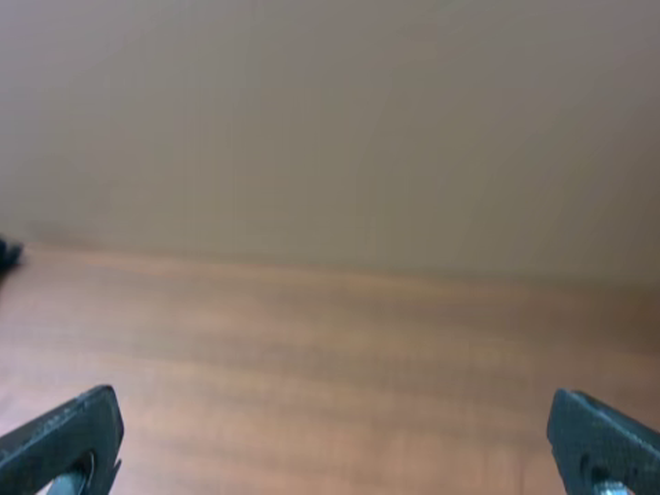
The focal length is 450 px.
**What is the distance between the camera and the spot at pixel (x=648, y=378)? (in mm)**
About 404 millimetres

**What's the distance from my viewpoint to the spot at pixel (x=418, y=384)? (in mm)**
About 411 millimetres

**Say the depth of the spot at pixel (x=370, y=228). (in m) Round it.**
About 0.60 metres

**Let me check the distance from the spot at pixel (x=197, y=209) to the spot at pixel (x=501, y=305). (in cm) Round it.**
About 43 centimetres

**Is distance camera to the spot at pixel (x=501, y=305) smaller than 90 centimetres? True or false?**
True

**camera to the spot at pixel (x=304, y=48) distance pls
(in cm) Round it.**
About 51 centimetres

